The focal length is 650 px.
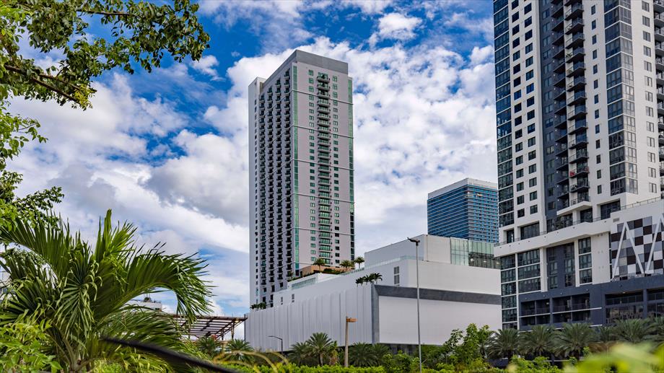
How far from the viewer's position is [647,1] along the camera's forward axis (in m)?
72.9

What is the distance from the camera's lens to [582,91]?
242 ft

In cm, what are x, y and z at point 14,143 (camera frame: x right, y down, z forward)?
(-314, -42, 637)

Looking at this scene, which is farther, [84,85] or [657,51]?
[657,51]

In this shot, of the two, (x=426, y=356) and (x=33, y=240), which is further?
(x=426, y=356)

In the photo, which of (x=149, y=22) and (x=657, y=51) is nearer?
(x=149, y=22)

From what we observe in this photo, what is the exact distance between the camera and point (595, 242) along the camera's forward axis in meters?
68.9

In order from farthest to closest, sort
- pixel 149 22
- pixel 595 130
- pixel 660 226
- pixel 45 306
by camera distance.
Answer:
pixel 595 130
pixel 660 226
pixel 149 22
pixel 45 306

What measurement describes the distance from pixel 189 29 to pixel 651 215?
63.8 metres

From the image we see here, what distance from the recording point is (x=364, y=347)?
238ft

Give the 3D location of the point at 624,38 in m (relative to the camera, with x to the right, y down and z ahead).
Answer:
(31.74, -16.05, 70.06)

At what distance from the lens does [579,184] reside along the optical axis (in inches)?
2869

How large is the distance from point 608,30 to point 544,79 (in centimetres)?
947

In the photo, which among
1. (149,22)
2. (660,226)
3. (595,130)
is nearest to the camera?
(149,22)

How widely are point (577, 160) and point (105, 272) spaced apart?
73991 millimetres

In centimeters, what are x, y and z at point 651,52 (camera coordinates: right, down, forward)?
(3550, -1492, 7181)

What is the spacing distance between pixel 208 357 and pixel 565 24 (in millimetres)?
79963

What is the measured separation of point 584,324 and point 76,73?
58.1 metres

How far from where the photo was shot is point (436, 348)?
226 ft

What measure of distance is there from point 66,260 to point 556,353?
57.1 m

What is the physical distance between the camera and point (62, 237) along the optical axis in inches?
209

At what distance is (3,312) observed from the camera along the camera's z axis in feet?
15.8

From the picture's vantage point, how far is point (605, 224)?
67312 mm
